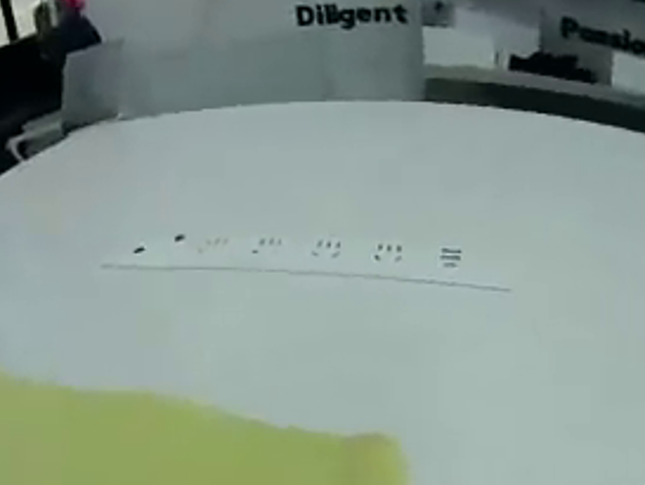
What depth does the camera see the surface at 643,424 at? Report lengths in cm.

18.9 centimetres

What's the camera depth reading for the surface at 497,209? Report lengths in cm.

40.8 centimetres

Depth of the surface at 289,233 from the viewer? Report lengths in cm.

37.6 centimetres

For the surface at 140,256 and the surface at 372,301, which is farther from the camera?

the surface at 140,256

